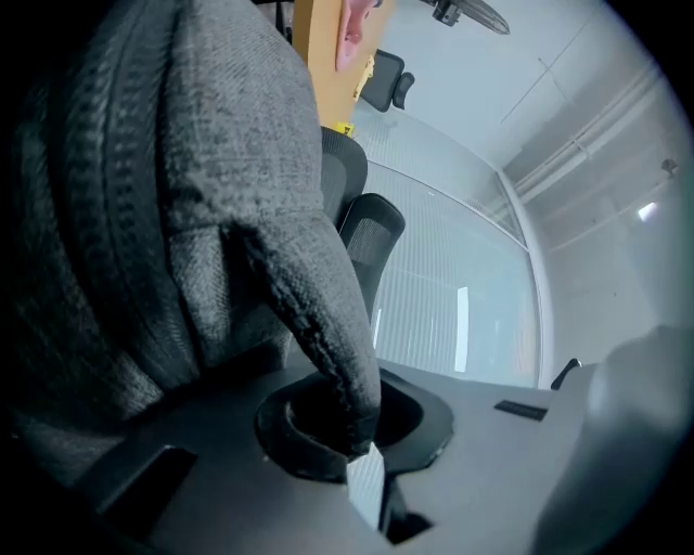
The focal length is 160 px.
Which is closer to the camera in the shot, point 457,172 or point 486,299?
point 486,299

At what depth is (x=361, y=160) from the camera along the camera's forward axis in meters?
0.284

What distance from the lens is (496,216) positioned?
92.0 cm

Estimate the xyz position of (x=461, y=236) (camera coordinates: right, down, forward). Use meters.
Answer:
(0.584, -0.203, 0.734)

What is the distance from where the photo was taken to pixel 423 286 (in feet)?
1.951

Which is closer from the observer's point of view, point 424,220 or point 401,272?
point 401,272

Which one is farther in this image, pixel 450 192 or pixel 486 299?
pixel 450 192

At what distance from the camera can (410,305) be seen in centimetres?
56.0

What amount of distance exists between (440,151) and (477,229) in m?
0.741

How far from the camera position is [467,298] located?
0.635 meters

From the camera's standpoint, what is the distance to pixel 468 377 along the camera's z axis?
1.732ft

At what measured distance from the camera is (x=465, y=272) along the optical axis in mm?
674

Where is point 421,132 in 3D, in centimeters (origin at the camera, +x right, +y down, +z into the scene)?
(61.1, -119.9, 103.7)

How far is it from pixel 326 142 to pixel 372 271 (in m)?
0.290

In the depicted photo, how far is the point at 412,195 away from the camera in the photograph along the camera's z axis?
72.8 cm

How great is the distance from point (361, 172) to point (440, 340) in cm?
61.1

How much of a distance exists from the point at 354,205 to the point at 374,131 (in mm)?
997
